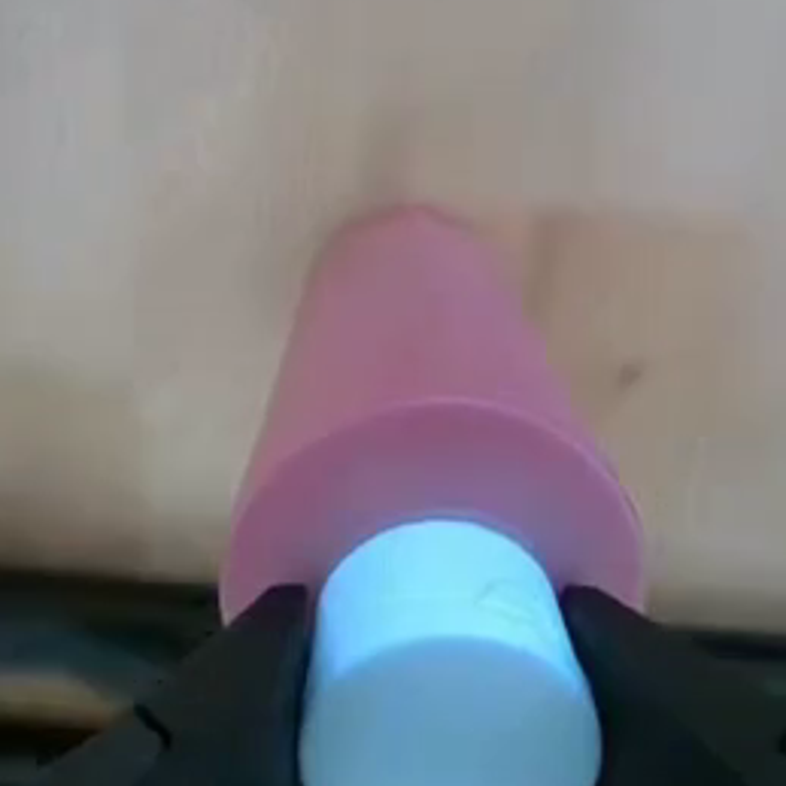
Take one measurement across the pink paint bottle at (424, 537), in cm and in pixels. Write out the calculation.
Actual size ~ 4.5 cm
Edge pixels: (240, 492), (641, 591)
Size in the image = sqrt((641 - 240)**2 + (591 - 492)**2) = 413 px
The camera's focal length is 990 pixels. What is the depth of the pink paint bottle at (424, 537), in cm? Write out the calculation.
Distance = focal length * actual size / size in the image = 990 * 4.5 / 413 = 10.8 cm
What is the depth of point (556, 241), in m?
0.227
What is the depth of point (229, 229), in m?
0.231
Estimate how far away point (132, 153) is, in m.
0.226
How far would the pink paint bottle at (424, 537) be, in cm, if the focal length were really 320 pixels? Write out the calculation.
Distance = focal length * actual size / size in the image = 320 * 4.5 / 413 = 3.5 cm
